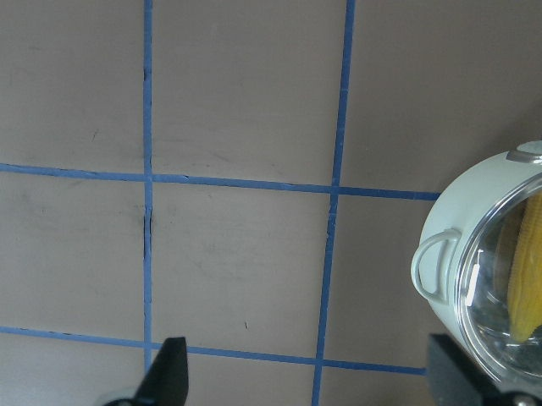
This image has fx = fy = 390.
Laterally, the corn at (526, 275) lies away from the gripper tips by 0.257 m right.
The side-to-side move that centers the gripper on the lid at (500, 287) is 0.243 m right.
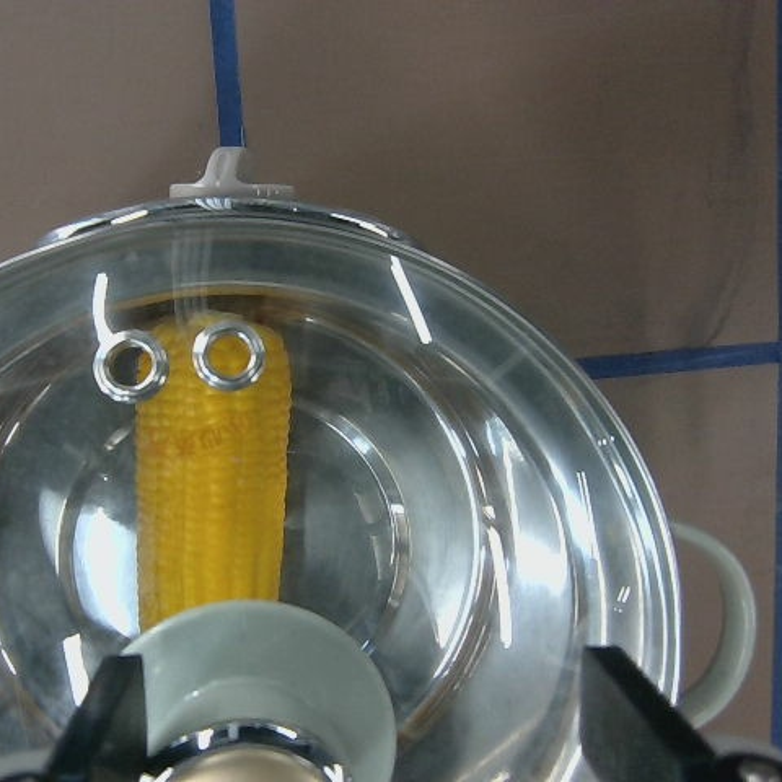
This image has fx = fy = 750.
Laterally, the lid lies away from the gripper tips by 0.043 m left.
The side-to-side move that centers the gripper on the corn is 0.041 m left.
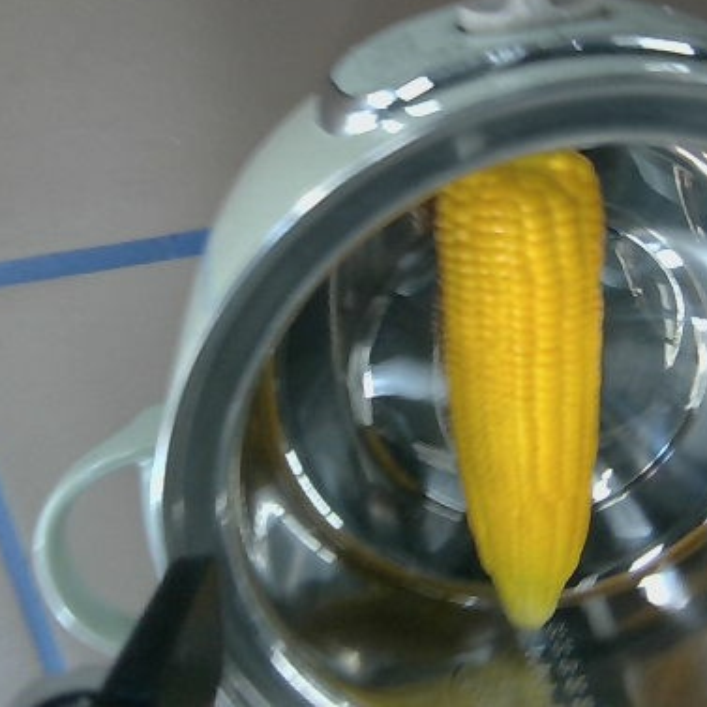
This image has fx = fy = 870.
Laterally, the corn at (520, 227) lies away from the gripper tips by 0.018 m right.
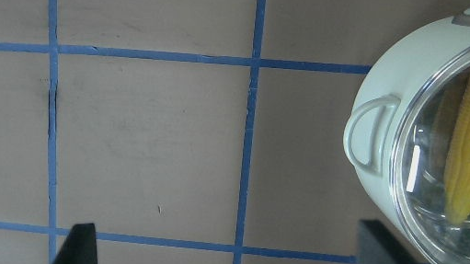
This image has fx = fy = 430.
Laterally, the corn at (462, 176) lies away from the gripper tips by 0.259 m right.
